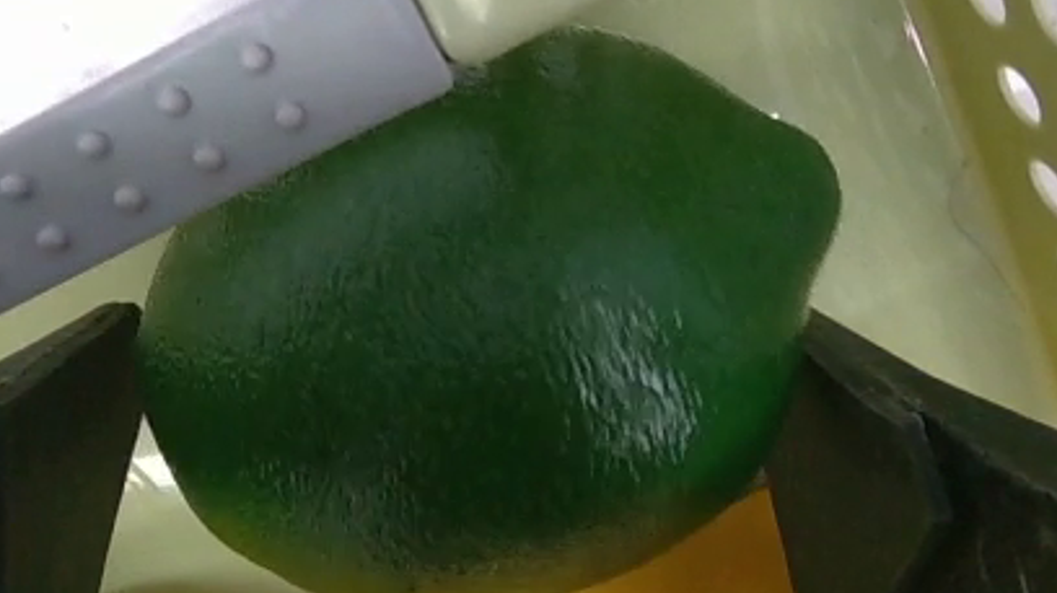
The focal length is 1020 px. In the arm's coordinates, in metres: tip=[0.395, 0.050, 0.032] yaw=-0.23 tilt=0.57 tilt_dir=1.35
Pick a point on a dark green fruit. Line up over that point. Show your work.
Dark green fruit: at (488, 296)
Where the gripper would land: (445, 321)
Error right in the image: about 0.006 m
Error up in the image: about 0.022 m
Image right, in the arm's axes = (cos(yaw), sin(yaw)) = (cos(-0.23), sin(-0.23)) = (0.974, -0.228)
Image up, in the arm's axes = (-sin(yaw), cos(yaw)) = (0.228, 0.974)
Move = error right * image right + error up * image up = 0.006 * (0.974, -0.228) + 0.022 * (0.228, 0.974) = (0.011, 0.020) m
Goal = tip + move = (0.395, 0.050) + (0.011, 0.020) = (0.406, 0.070) m
Distance to move = sqrt(0.011^2 + 0.020^2) = 0.023 m
Lined up already (within 0.02 m)? 0.023 >= 0.02, so no
